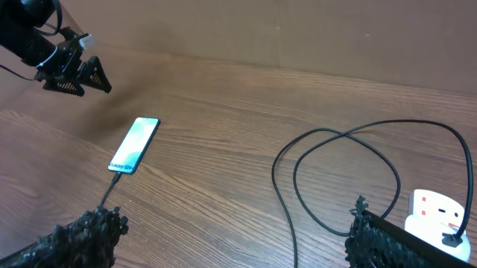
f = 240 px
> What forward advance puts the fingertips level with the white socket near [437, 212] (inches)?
around 8.1 in
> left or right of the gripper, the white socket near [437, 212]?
right
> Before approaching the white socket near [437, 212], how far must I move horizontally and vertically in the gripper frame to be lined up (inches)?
11.7 in right, then 7.3 in down
